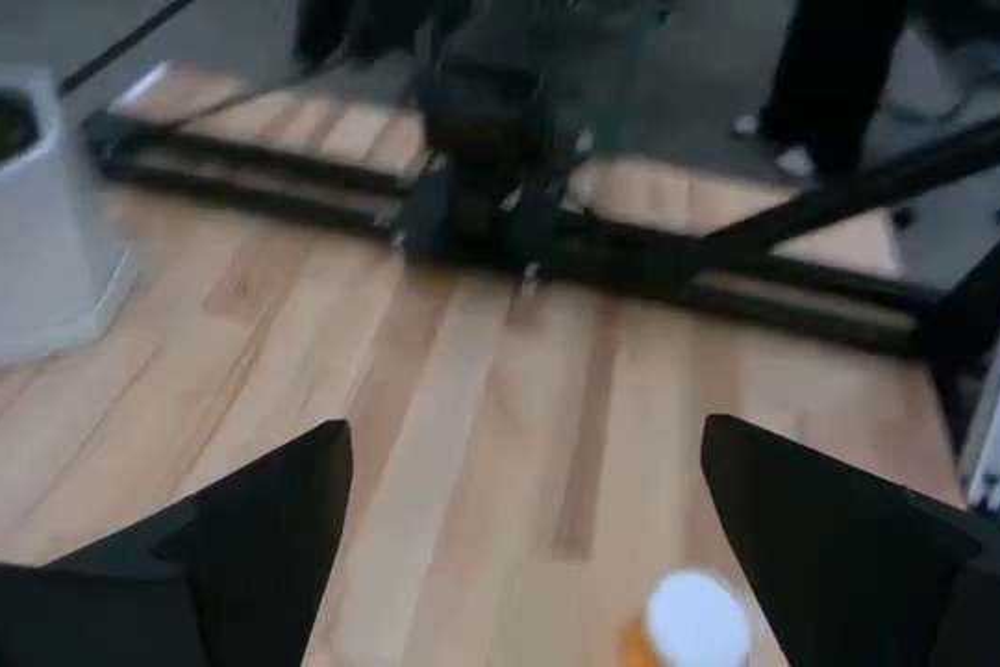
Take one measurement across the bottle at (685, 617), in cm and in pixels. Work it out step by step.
Physical size ≈ 4.6 cm
Opposite edges: (641, 617), (745, 617)
Size in pixels = 745 - 641 = 104 px
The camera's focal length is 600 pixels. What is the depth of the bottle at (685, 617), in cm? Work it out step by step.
Depth = focal length * physical size / size in pixels = 600 * 4.6 / 104 = 26.5 cm
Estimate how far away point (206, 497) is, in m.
0.074
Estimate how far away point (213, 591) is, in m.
0.062
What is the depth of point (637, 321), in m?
0.461
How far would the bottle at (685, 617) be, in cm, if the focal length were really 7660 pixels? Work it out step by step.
Depth = focal length * physical size / size in pixels = 7660 * 4.6 / 104 = 338.8 cm
